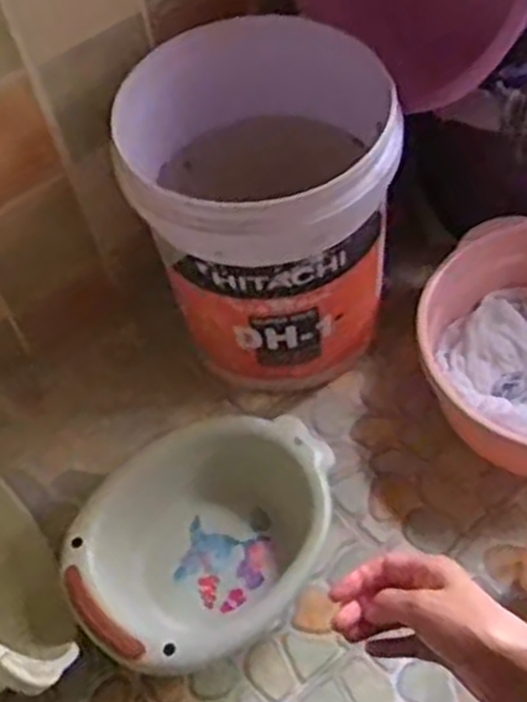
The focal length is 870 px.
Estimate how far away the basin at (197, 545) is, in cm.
99.2
